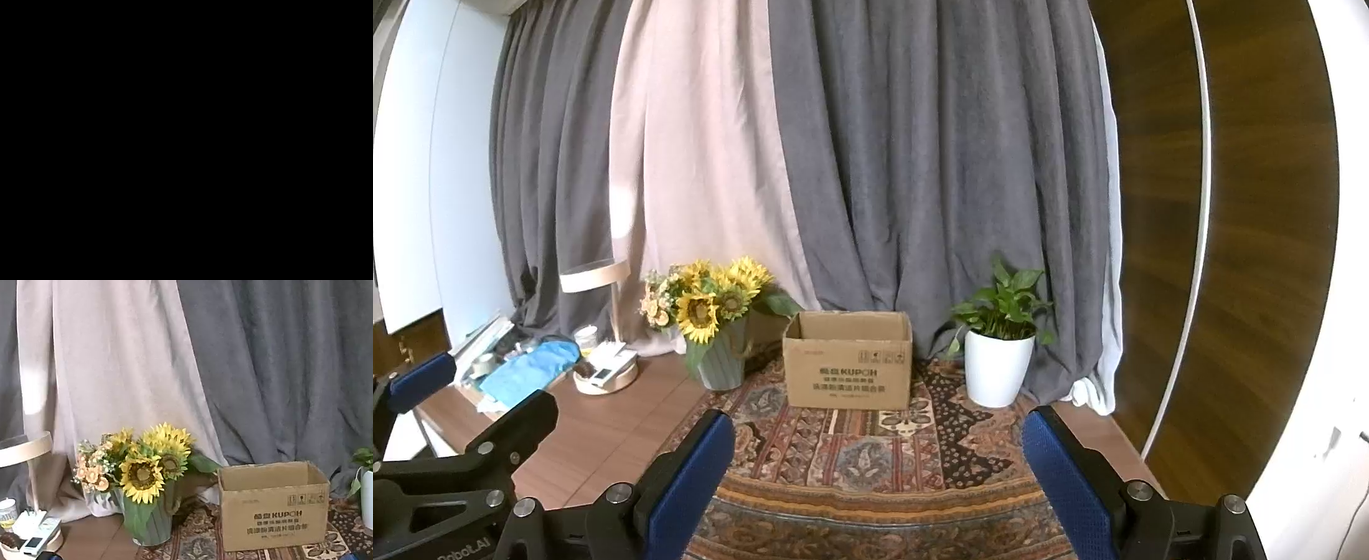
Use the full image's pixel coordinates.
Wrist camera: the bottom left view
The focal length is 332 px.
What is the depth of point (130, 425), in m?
0.820
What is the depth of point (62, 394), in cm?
79.7
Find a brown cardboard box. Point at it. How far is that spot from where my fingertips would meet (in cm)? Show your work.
Where the fingertips would meet: pixel (202, 545), depth ≈ 13.1 cm
Brown cardboard box: pixel (274, 507), depth ≈ 66.4 cm
Ahead = object depth − fingertip depth = 66.4 − 13.1 = 53.3 cm
Right of the fingertips ≈ 14.7 cm
Down from the fingertips ≈ 6.4 cm
Distance = √(ahead² + right² + down²) = √(53.3² + 14.7² + 6.4²) = 55.7 cm
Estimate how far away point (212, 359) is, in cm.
77.5
